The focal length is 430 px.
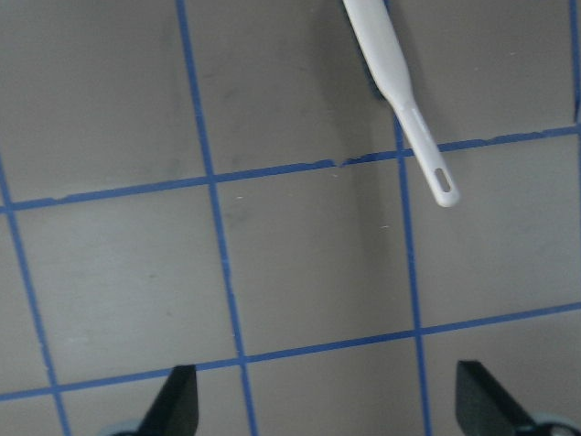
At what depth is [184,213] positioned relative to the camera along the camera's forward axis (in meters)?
0.521

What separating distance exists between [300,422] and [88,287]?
1.083ft

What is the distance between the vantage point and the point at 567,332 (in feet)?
1.888

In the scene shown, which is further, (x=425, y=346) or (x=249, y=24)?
(x=425, y=346)

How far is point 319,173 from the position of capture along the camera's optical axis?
1.719 feet

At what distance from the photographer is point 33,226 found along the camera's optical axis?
51.3cm

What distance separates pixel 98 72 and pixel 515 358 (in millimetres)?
645

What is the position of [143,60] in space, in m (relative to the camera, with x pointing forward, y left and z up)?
(0.491, 0.170, 0.181)

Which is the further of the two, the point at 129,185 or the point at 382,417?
the point at 382,417

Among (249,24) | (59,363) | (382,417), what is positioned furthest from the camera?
(382,417)

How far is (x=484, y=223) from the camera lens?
546mm

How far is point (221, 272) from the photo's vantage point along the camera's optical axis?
536 mm

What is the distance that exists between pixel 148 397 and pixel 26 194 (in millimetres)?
297

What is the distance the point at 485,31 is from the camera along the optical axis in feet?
1.666

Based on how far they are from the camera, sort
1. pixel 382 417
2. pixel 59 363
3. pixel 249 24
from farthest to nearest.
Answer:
pixel 382 417
pixel 59 363
pixel 249 24

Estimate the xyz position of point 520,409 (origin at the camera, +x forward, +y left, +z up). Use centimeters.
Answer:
(11.3, -6.2, -5.2)

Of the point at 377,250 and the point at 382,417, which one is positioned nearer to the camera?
the point at 377,250

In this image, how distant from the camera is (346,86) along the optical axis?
0.510 m

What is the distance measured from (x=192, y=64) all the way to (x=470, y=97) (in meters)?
0.337

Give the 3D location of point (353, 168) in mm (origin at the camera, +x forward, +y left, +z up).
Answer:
(526, -78, 62)

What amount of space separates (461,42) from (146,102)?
38.1cm

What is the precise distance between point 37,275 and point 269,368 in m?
0.313

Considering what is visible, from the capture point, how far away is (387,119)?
0.518 m
